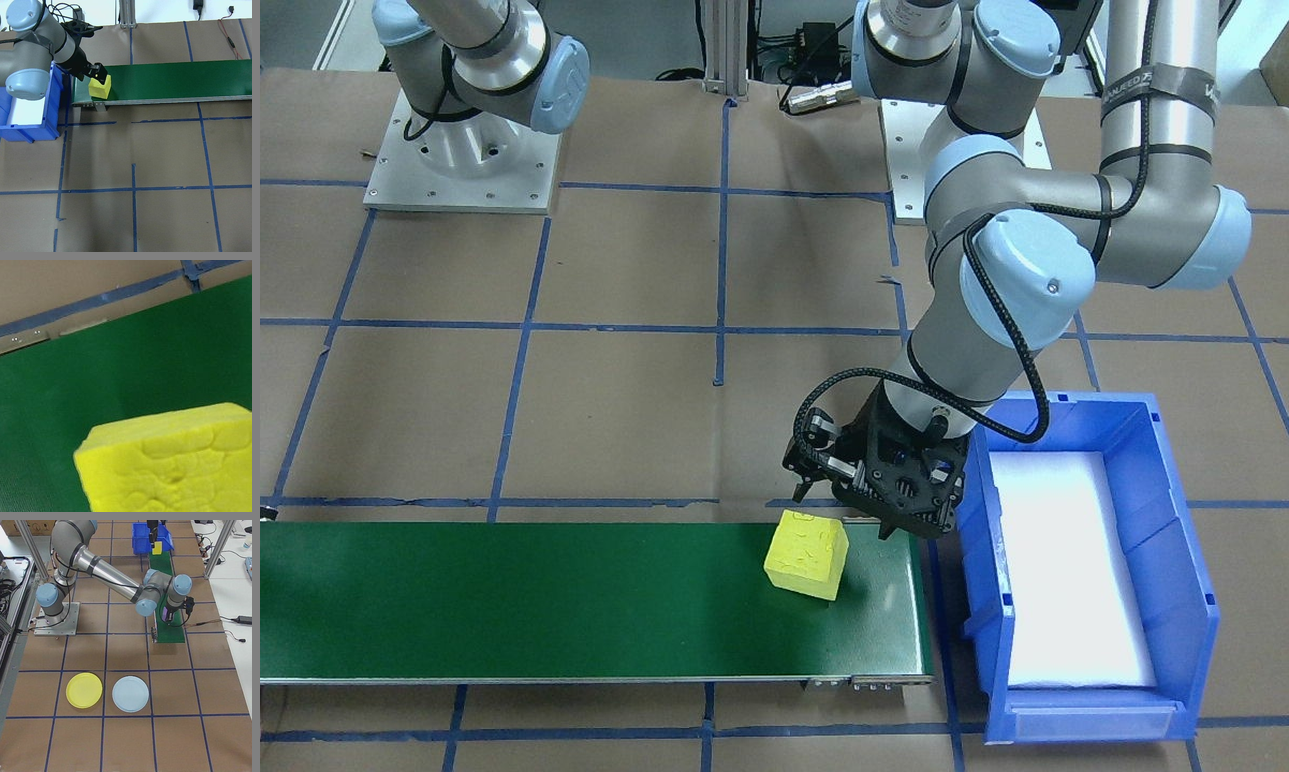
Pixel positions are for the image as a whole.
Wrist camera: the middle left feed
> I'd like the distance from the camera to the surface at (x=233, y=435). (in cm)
About 12.8 centimetres from the camera.
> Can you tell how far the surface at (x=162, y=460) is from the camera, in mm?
The camera is 130 millimetres from the surface at (x=162, y=460).
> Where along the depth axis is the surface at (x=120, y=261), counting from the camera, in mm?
About 345 millimetres from the camera.
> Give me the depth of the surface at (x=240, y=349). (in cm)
26.5 centimetres from the camera.
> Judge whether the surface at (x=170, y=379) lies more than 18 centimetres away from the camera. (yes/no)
Yes
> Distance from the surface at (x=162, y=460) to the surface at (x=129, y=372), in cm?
Roughly 13.0 centimetres.
